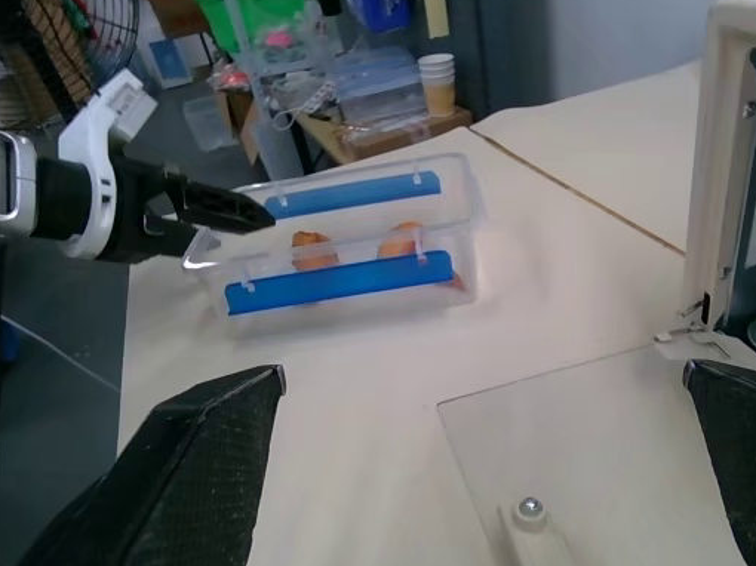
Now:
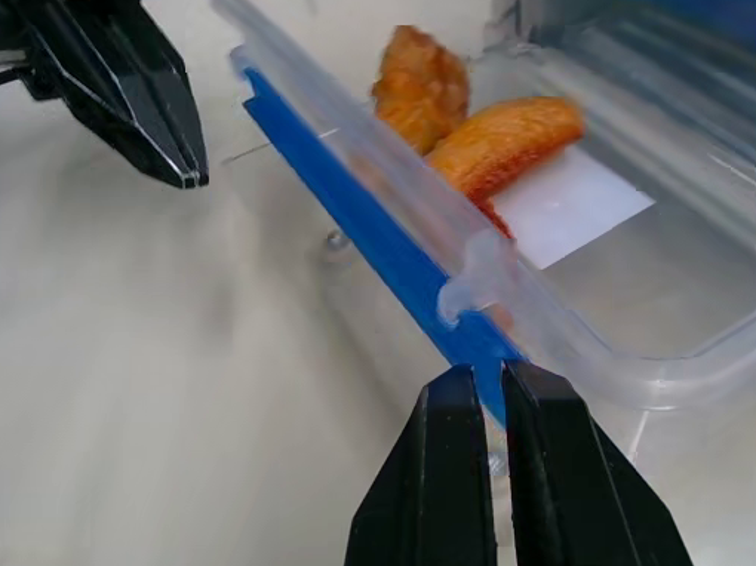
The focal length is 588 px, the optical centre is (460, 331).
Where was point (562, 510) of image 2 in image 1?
on the gripper
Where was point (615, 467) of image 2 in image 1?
on the gripper
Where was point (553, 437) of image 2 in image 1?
on the gripper
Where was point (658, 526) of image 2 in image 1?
on the gripper
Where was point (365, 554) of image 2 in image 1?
on the gripper
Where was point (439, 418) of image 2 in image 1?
on the gripper
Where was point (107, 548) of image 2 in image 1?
out of view
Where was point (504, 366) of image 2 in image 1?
on the gripper
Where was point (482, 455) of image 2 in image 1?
on the gripper
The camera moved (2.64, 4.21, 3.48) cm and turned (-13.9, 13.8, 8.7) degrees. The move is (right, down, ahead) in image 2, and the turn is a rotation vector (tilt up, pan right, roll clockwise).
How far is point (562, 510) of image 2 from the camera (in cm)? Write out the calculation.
Match in image 1: it moves with the camera, so can't triangulate
Estimated depth: about 6.2 cm
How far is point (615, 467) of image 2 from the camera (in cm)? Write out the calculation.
Match in image 1: it moves with the camera, so can't triangulate
Estimated depth: about 7.0 cm
